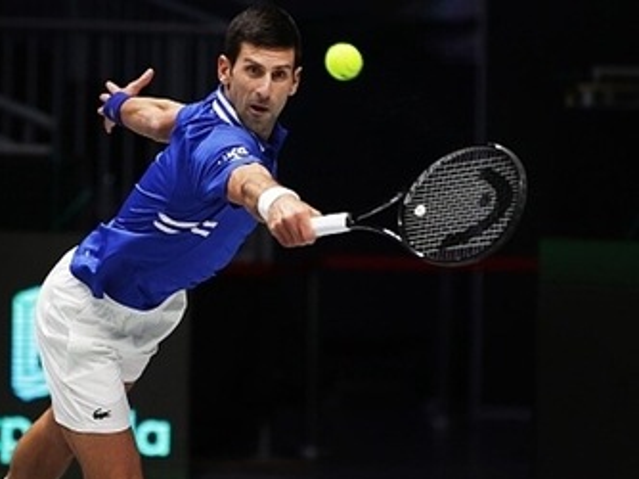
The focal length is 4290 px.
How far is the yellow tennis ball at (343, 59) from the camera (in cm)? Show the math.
Endpoints: (324, 61), (363, 61)
Physical size ≈ 11.0 cm
Size in pixels = 363 - 324 = 39 px
Distance = focal length * physical size / size in pixels = 4290 * 11.0 / 39 = 1210.0 cm
